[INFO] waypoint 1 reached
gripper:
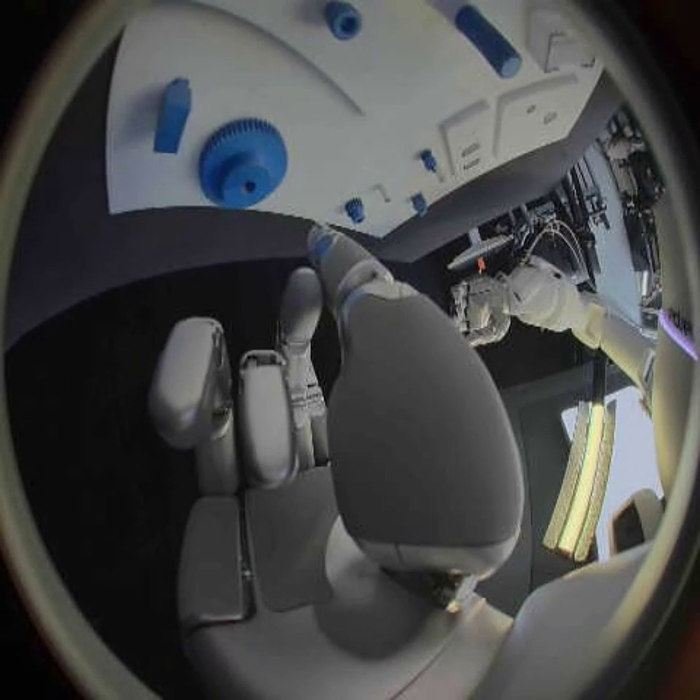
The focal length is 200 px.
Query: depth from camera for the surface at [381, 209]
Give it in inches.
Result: 10.3
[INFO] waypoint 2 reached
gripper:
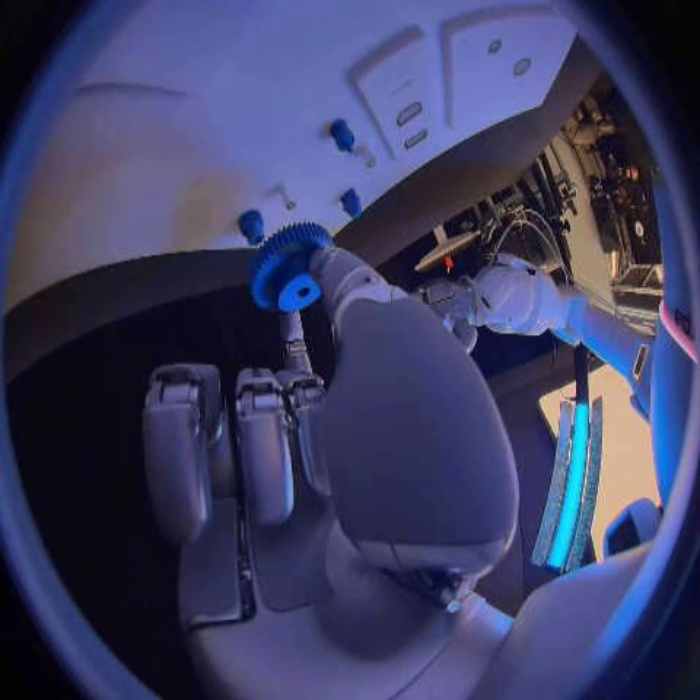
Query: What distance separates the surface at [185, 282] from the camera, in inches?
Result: 7.3
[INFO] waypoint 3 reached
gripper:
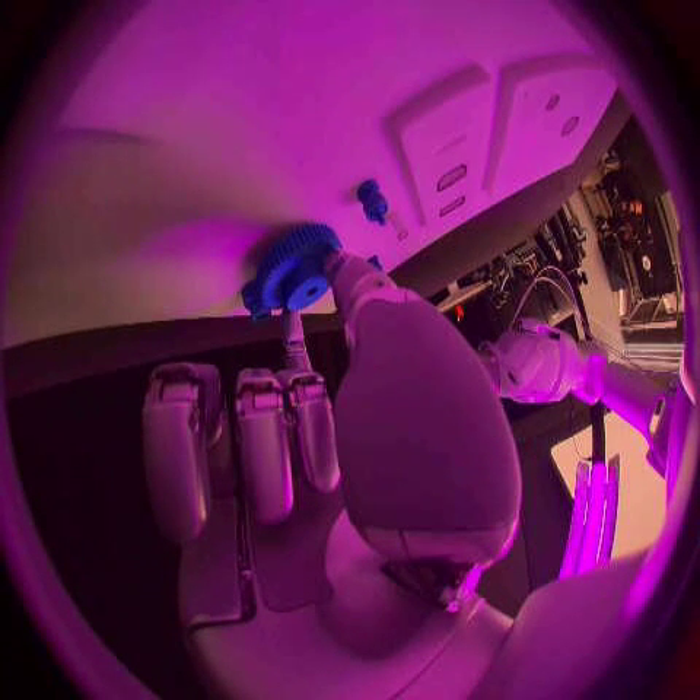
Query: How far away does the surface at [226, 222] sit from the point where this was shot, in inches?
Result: 3.2
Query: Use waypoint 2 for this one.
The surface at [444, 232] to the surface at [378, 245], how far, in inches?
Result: 48.3
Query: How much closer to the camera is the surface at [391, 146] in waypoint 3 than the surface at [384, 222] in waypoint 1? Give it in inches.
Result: 9.1
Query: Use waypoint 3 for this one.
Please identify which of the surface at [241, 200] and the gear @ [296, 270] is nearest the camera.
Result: surface at [241, 200]
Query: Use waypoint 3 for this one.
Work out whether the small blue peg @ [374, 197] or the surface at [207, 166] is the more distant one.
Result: small blue peg @ [374, 197]
